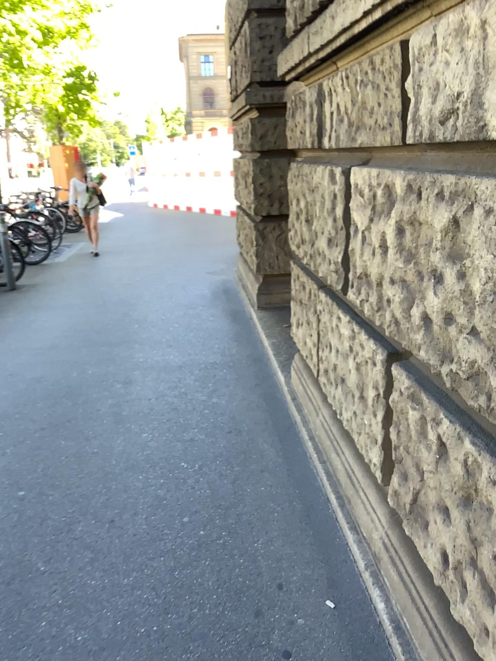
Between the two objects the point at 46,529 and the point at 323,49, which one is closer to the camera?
the point at 323,49

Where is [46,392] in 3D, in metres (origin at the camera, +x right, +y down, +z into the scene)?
(-1.31, 0.41, 3.59)

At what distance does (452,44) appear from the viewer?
1.08 m

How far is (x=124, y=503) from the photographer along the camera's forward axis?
235 cm

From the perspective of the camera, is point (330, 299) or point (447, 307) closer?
point (447, 307)

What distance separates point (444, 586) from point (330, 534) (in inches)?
31.1

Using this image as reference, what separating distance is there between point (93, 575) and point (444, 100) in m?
1.83

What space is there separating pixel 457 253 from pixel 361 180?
0.66 m

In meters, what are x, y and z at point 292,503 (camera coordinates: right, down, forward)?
(0.17, 0.71, 2.26)

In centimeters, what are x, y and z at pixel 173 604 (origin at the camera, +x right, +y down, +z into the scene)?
(-25, 89, 180)

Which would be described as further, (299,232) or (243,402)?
(243,402)

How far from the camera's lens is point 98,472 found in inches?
102

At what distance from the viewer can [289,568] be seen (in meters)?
1.92

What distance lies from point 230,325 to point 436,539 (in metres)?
3.45

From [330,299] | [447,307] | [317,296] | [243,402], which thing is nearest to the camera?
[447,307]

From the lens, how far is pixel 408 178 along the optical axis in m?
1.32

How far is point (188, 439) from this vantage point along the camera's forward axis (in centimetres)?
285

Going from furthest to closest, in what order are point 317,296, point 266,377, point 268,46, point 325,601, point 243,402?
point 268,46
point 266,377
point 243,402
point 317,296
point 325,601

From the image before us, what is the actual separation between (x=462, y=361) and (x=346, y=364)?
91 centimetres

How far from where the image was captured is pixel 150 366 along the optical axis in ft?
12.8

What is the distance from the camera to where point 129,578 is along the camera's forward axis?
6.33 ft

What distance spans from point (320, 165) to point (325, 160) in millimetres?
71

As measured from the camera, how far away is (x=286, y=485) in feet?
7.82
